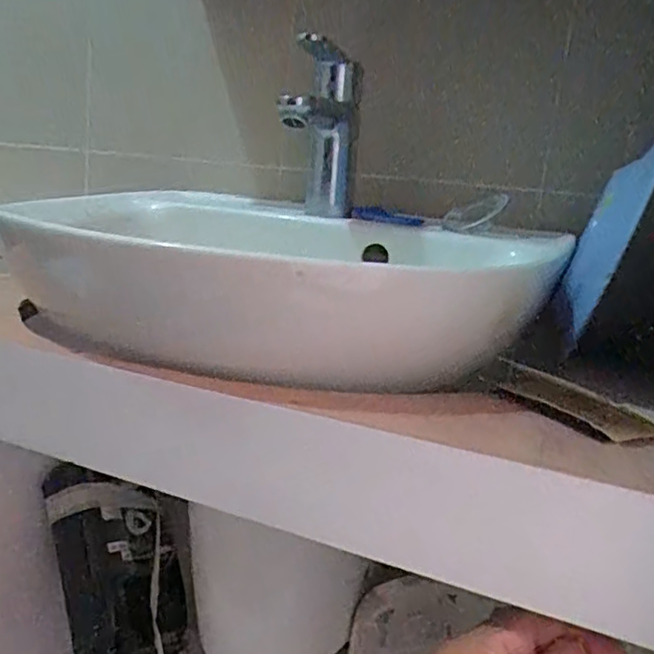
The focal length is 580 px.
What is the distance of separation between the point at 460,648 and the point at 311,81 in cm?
46.6

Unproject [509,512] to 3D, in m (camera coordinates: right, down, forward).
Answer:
(0.084, 0.085, 0.269)

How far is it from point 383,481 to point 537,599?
8.8 cm

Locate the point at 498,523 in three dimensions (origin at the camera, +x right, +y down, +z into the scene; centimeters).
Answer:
(8.0, 9.2, 27.3)

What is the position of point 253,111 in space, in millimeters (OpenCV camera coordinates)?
(-72, -213, 577)

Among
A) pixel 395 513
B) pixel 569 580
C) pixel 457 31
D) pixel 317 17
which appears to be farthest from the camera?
pixel 457 31

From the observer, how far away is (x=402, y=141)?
0.598 meters

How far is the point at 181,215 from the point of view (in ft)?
2.134

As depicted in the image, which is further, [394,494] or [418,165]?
[418,165]

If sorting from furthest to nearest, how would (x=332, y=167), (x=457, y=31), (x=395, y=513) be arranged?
(x=332, y=167) → (x=457, y=31) → (x=395, y=513)

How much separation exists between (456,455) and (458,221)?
1.123 ft

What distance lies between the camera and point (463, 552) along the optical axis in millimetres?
282

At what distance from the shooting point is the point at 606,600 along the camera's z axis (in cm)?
25.9

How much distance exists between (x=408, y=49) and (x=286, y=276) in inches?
12.77

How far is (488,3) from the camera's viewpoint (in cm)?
50.7

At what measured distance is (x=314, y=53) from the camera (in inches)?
19.74

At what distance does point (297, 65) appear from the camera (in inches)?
20.16

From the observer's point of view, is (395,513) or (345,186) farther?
(345,186)

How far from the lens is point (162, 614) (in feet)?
2.236

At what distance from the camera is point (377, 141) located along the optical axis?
1.935 feet

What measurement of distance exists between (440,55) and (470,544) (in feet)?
1.438

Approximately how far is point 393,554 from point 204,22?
322 millimetres
